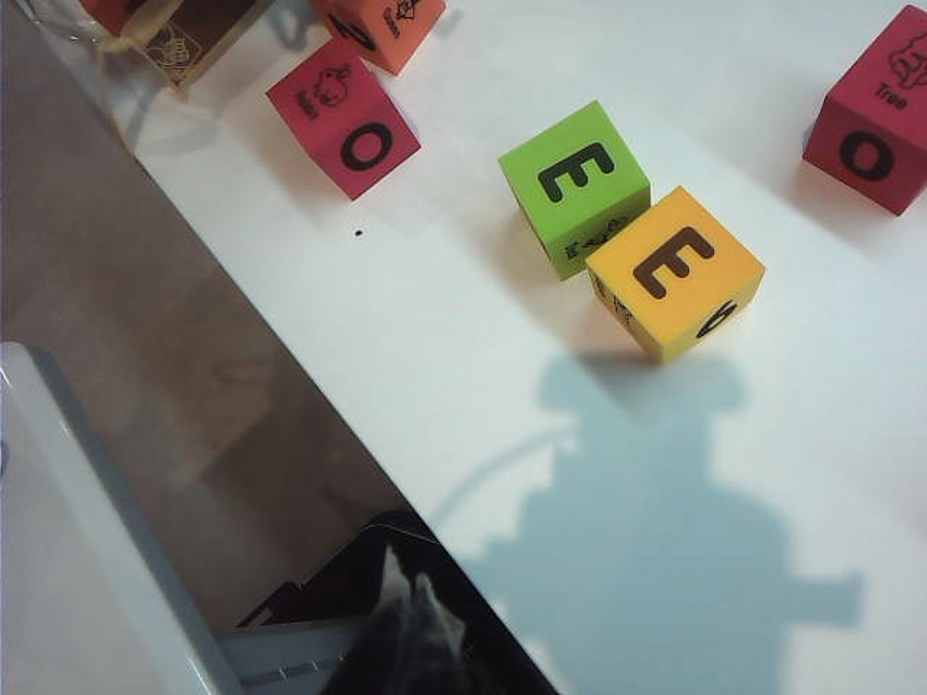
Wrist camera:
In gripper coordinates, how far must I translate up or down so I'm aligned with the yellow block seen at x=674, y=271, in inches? down 1.3
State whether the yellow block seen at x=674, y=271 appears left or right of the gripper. right
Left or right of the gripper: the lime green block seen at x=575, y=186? right
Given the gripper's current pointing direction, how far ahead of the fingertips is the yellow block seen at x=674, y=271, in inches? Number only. 7.2
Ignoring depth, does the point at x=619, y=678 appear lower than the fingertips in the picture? yes
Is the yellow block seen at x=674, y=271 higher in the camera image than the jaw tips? yes
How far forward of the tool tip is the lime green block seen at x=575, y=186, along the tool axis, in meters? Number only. 0.220
